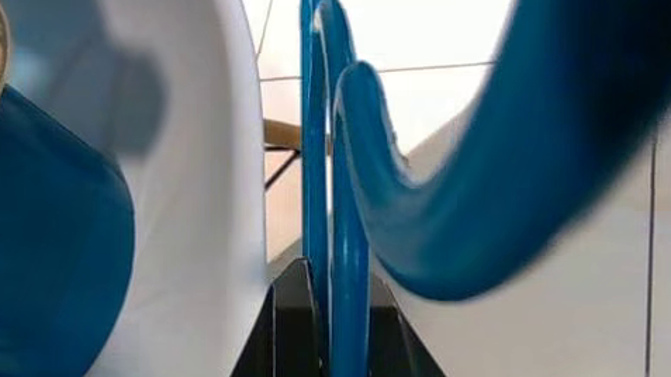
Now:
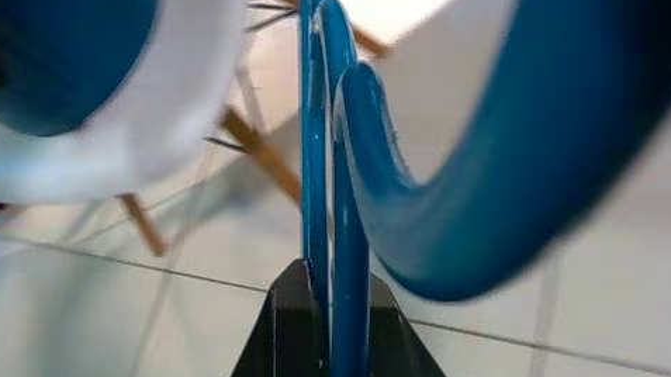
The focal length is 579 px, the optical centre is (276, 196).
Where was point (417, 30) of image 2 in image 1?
[436, 143]
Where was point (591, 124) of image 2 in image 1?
on the gripper
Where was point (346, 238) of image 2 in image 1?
on the gripper
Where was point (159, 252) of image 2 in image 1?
out of view
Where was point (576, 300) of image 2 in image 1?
out of view
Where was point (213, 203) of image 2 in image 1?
hidden
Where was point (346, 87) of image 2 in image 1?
on the gripper
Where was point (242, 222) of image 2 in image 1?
hidden
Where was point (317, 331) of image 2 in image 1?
on the gripper
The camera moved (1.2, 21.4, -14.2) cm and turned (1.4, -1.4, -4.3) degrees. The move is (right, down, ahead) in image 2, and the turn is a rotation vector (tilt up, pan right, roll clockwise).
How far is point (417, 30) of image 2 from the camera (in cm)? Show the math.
In image 1: (436, 143)
Lens distortion: small
With the camera's turn undone = (436, 143) rotated by (-1.4, 1.4, 4.3) degrees = (454, 170)
Parallax in y = 170 − 30 = 140 px
Pixels from centre = 170 − 196 = -26 px
Depth = (focal length × move down − pixels from centre × move ahead) / parallax = (579 × 21.4 − (-26) × (-14.2)) / 140 = (12390.6 − 369.2) / 140 = 12021.4 / 140 = 85.9 cm
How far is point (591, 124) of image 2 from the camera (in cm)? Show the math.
In image 1: it moves with the camera, so can't triangulate
Depth by eye ≈ 4.1 cm
